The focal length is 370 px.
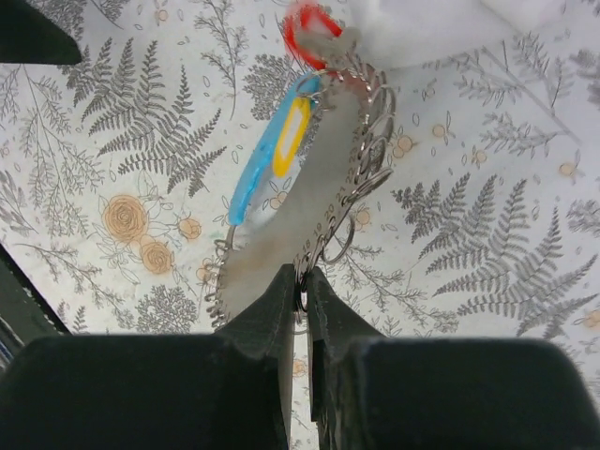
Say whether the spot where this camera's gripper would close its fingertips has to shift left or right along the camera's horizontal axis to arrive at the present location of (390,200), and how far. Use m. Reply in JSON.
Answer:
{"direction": "right", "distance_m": 0.063}

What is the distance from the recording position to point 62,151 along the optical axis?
0.978ft

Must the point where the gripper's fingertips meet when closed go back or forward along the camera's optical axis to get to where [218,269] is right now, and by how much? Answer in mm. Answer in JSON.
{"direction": "forward", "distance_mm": 143}

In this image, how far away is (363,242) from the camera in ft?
0.891

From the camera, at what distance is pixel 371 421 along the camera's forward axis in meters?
0.030

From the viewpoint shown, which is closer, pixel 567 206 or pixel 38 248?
pixel 567 206

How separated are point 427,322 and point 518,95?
0.169m

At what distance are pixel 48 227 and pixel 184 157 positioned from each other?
14.0 cm

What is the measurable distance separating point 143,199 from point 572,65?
0.317m

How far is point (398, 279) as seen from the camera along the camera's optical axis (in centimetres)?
27.2

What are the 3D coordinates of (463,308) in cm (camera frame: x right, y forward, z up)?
(11.7, 26.8, -5.8)

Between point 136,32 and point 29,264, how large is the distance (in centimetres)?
21.9

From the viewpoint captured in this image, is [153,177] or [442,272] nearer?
[442,272]

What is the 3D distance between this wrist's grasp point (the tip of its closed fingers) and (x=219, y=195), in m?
0.155

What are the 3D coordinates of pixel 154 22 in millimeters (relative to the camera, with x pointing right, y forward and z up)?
(-111, 270, 154)

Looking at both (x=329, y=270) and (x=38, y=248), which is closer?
(x=329, y=270)

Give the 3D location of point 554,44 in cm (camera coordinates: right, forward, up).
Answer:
(16.1, 23.3, 11.9)

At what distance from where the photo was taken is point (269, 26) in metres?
0.258

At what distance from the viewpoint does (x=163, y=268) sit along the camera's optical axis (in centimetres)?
30.0

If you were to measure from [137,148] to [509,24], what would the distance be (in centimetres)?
27.4

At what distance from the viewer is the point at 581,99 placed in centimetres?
23.5

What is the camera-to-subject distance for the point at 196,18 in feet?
0.870

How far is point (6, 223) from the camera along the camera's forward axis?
1.040ft

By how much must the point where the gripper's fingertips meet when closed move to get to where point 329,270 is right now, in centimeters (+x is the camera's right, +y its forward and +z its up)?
(2.1, 12.9, -1.3)

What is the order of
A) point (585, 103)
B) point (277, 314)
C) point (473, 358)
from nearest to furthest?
point (473, 358) < point (277, 314) < point (585, 103)

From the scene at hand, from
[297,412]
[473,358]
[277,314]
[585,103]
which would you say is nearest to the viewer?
[473,358]

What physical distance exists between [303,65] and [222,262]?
159mm
